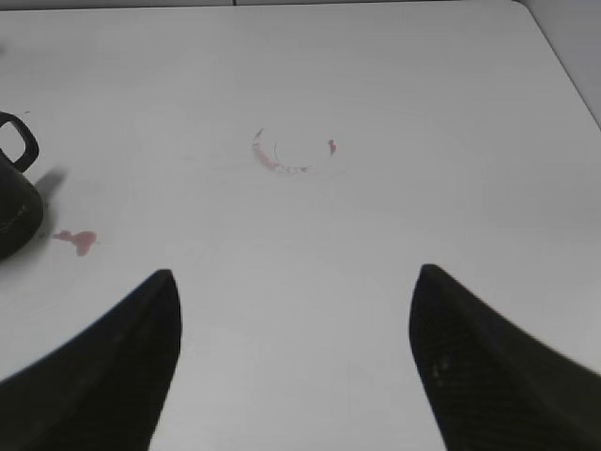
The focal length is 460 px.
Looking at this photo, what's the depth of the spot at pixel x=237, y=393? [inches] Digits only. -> 12.3
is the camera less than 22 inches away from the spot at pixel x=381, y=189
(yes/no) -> yes
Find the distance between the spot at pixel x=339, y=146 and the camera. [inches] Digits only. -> 17.9
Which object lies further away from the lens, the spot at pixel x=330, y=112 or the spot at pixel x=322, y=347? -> spot at pixel x=330, y=112
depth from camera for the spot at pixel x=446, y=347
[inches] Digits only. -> 3.9
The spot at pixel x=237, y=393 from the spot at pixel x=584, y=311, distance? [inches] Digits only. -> 10.2
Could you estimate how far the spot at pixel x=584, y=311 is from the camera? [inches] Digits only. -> 13.5
